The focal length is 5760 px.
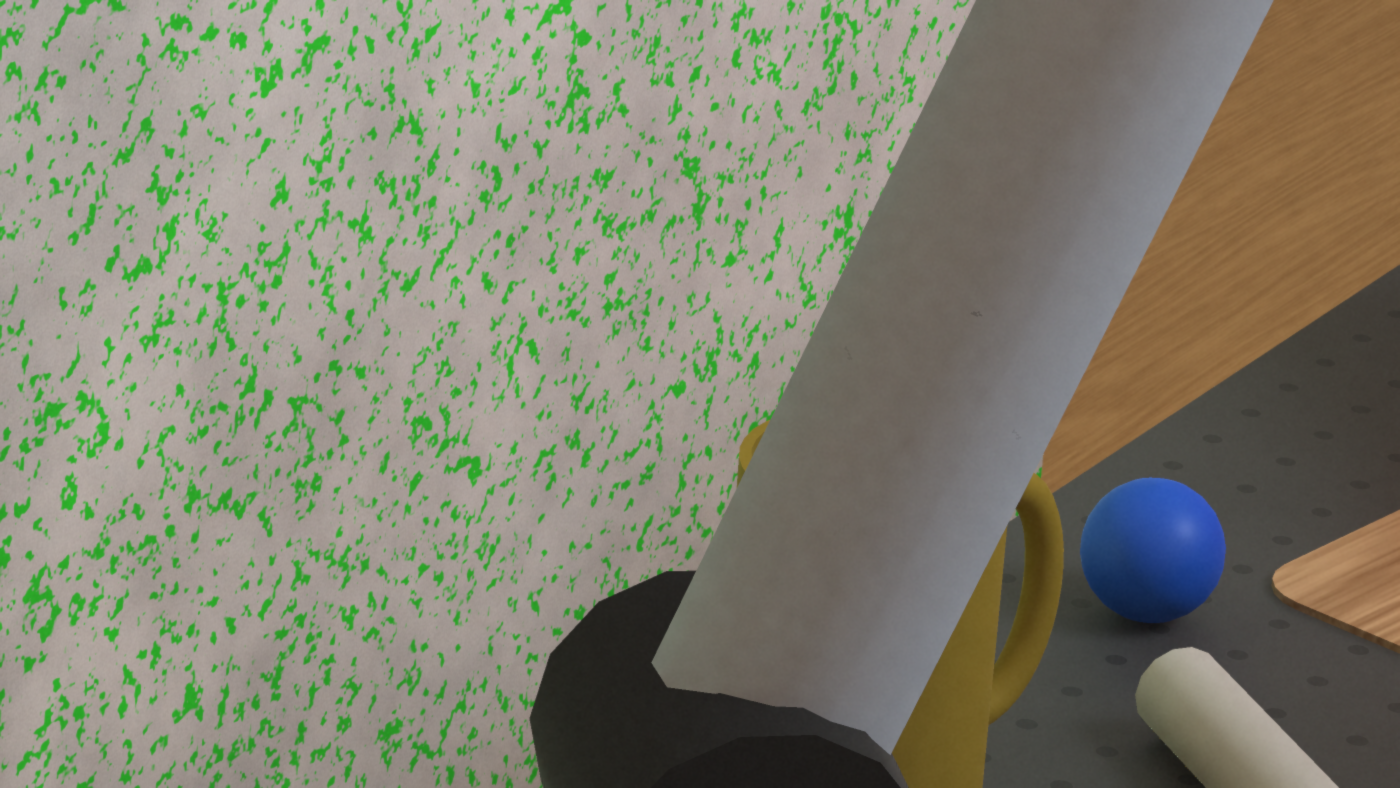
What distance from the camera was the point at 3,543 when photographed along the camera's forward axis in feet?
5.080

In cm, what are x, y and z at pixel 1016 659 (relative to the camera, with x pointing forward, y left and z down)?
(147.4, -8.1, 6.8)

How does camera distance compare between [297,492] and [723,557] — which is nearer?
[723,557]

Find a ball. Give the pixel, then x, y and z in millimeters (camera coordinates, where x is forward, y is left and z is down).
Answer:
(1152,550), at (1560, -123, 42)

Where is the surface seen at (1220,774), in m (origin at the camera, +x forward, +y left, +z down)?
(1.471, -0.133, 0.097)

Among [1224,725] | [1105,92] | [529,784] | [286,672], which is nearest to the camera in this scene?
[1105,92]

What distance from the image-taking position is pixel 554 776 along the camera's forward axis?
115.6 centimetres

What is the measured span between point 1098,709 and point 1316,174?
2548 mm

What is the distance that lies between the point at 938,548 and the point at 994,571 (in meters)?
0.296

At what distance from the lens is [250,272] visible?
1.615 metres

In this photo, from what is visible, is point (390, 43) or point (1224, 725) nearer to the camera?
point (1224, 725)

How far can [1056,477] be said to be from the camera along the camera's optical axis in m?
3.556

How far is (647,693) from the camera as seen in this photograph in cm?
113.5

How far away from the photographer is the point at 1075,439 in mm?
3610

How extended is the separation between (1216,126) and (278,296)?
2.545 m

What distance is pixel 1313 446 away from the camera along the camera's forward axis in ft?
5.575

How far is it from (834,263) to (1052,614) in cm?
45.2

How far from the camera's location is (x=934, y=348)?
1.098 metres
